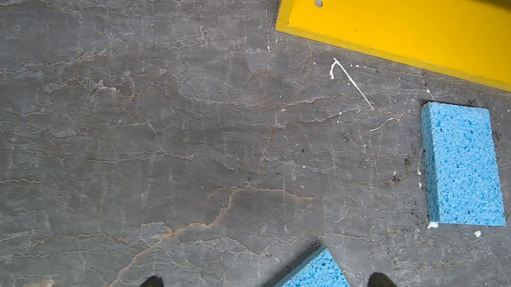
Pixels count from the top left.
Someone facing the camera is told to glance toward the blue sponge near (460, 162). With 12 o'clock straight ahead, should they glance nearer 9 o'clock or 3 o'clock?
Answer: 9 o'clock
To push the blue sponge off the farther of the photo's left and right edges, which side of it do I poke, left or right?
Answer: Right
